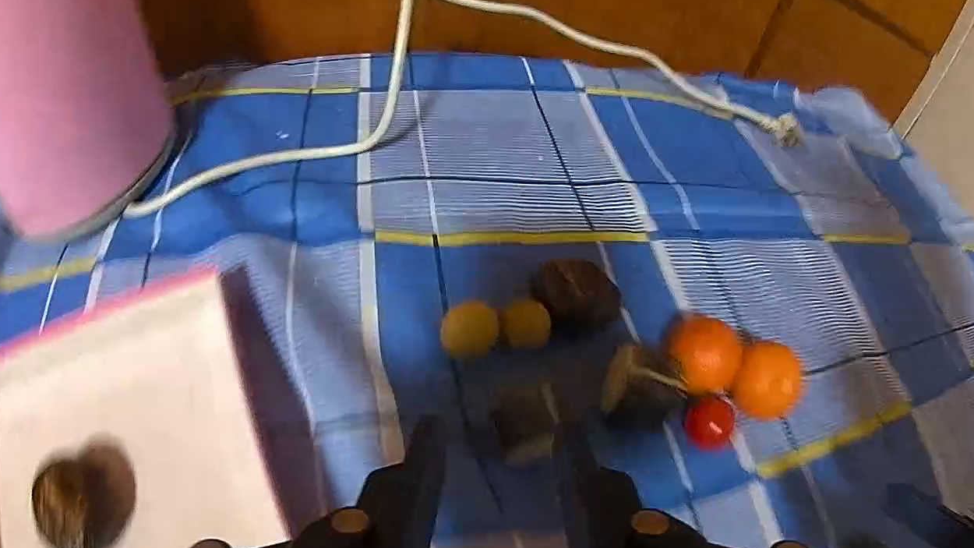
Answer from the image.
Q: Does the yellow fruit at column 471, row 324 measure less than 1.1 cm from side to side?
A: no
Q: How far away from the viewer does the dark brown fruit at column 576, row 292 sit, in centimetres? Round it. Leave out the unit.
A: 23
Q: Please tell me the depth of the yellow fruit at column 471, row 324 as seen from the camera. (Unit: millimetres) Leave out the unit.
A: 210
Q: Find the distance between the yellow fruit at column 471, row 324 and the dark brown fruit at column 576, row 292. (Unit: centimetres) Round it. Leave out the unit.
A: 6
